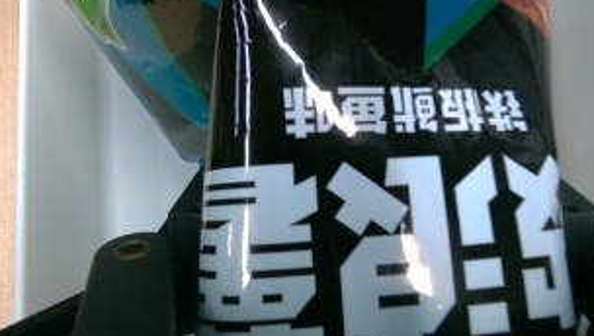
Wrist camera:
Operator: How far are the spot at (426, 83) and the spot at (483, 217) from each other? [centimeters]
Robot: 2.3 cm
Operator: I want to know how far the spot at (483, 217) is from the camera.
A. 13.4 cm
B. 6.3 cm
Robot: B
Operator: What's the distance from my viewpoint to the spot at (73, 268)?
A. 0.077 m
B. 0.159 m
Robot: B
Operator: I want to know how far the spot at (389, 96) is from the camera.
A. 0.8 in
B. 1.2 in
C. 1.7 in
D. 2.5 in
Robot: D
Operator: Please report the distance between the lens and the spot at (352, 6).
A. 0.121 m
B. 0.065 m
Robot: B
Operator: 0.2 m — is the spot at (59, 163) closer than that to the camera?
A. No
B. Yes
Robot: B
